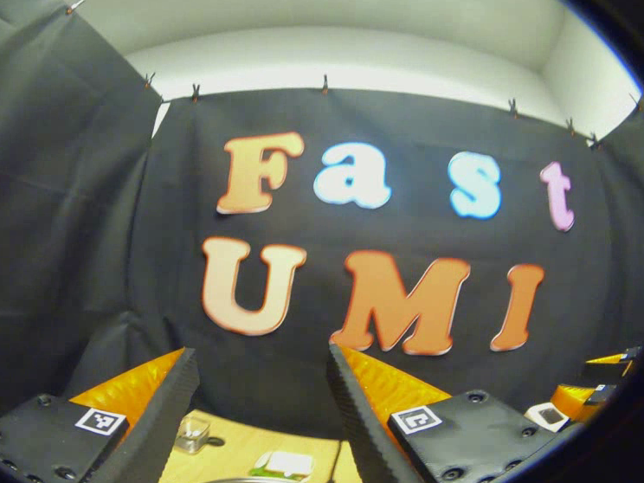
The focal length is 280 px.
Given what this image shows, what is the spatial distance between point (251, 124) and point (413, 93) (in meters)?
0.600

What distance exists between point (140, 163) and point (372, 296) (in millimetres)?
899

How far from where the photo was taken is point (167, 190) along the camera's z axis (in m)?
0.800

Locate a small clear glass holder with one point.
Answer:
(193, 434)

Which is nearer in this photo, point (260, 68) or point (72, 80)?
point (72, 80)

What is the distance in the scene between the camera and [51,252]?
428 mm

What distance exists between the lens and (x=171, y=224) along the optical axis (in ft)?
2.596

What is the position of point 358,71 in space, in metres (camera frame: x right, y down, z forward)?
(0.317, -1.238, 1.471)

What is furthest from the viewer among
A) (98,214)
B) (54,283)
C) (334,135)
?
(334,135)

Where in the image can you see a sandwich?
[286, 464]

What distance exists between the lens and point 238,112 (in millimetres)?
853

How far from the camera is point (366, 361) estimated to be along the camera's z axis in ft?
0.451

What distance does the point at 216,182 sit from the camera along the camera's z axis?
2.660 ft

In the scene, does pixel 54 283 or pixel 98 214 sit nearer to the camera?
pixel 54 283

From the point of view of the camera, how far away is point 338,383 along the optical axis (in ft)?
0.421

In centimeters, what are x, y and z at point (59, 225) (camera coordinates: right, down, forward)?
(-65.2, -3.5, 45.3)

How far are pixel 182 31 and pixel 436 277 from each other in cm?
266.5

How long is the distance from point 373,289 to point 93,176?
0.876 m

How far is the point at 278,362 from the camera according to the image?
70.8cm
